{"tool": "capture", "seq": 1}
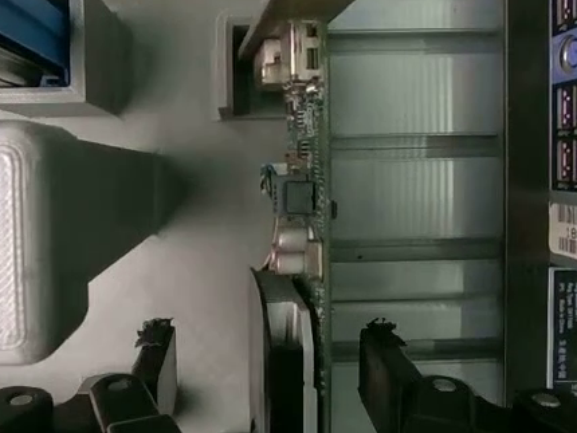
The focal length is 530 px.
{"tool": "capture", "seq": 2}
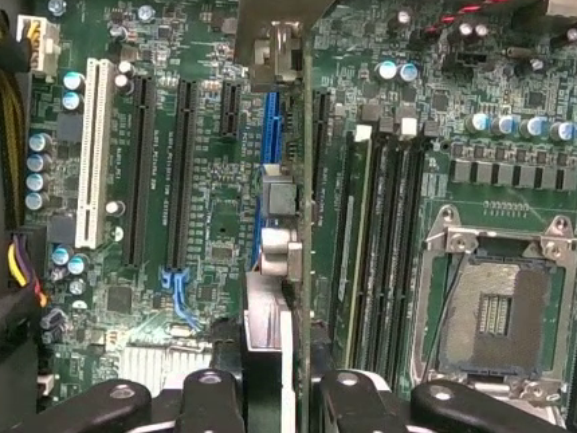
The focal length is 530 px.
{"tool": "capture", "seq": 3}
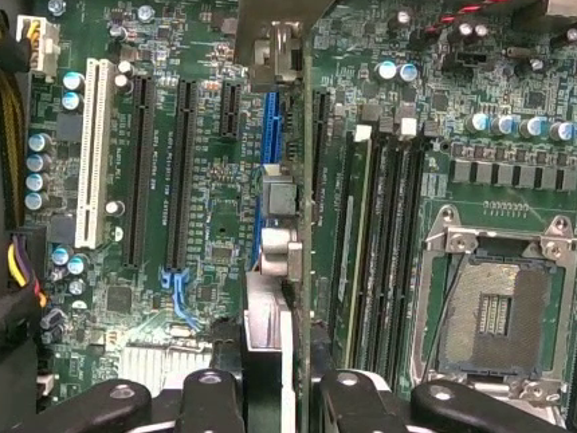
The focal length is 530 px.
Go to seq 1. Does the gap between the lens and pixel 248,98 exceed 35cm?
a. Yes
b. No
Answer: b
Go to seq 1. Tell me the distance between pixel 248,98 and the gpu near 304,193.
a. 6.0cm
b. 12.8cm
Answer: a
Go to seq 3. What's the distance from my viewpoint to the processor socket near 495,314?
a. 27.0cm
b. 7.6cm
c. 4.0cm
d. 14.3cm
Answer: a
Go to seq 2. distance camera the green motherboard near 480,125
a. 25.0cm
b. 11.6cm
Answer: a
